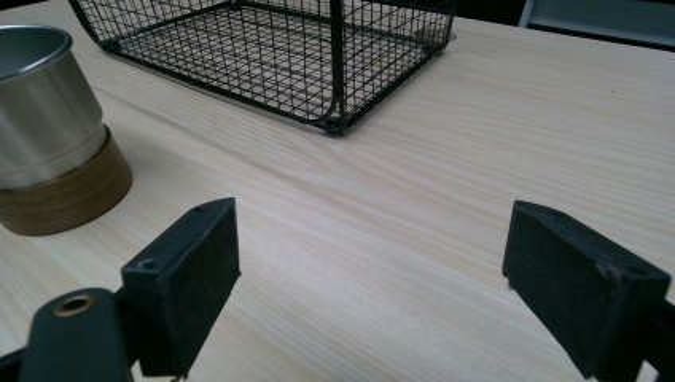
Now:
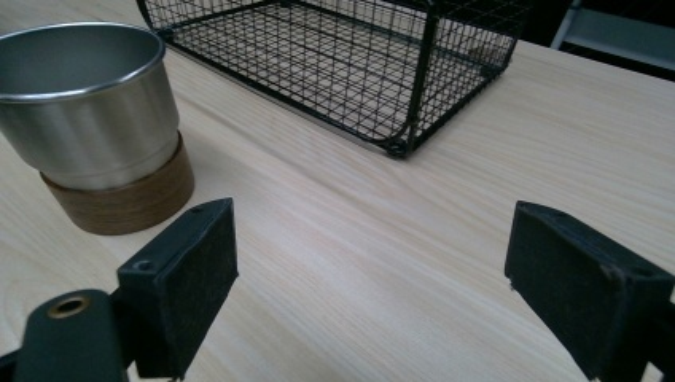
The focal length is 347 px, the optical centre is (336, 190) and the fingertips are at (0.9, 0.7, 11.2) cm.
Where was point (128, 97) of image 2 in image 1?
[33, 88]
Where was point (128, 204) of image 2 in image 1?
[54, 201]
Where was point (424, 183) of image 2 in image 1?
[361, 157]
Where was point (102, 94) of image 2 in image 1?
[2, 85]
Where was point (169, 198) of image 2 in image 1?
[101, 192]
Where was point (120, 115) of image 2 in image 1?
[28, 107]
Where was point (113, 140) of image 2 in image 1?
[27, 133]
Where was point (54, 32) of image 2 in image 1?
out of view
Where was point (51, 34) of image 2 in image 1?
out of view
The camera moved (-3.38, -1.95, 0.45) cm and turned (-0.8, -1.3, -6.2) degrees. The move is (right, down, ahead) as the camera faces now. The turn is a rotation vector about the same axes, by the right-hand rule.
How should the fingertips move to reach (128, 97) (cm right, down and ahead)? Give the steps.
Match in image 1: (33, 88)
Lens distortion: small
Without the rotation = (33, 88) rotated by (0.8, 1.3, 6.2) degrees = (58, 53)
Parallax in x = 58 - 128 = -70 px
Pixels from centre = 58 - 336 = -278 px
Depth = (focal length * move right - pixels from centre * move ahead) / parallax = (347 * (-3.38) - (-278) * 0.45) / (-70) = (-1172.86 - (-125.1)) / (-70) = -1047.76 / (-70) = 15.0 cm
Right of the camera = (x - centre x) * depth / focal length = (128 - 336) * 15.0 / 347 = -9.0 cm
Down from the camera = (y - centre y) * depth / focal length = (97 - 190) * 15.0 / 347 = -4.0 cm
Offset = (right, down, depth) - fingertips = (-9.0, -4.0, 15.0) - (0.9, 0.7, 11.2) = (-9.9, -4.7, 3.8) cm
Would closing now pinch that exact spot? no
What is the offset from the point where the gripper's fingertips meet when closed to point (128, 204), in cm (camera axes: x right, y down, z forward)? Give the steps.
Match in image 1: (54, 201)
Lens distortion: small
Without the rotation = (54, 201) rotated by (0.8, 1.3, 6.2) degrees = (67, 166)
Parallax in x = 67 - 128 = -61 px
Pixels from centre = 67 - 336 = -269 px
Depth = (focal length * move right - pixels from centre * move ahead) / parallax = (347 * (-3.38) - (-269) * 0.45) / (-61) = (-1172.86 - (-121.05)) / (-61) = -1051.81 / (-61) = 17.2 cm
Right of the camera = (x - centre x) * depth / focal length = (128 - 336) * 17.2 / 347 = -10.3 cm
Down from the camera = (y - centre y) * depth / focal length = (204 - 190) * 17.2 / 347 = 0.7 cm
Offset = (right, down, depth) - fingertips = (-10.3, 0.7, 17.2) - (0.9, 0.7, 11.2) = (-11.2, 0.0, 6.0) cm
Would closing now pinch that exact spot? no
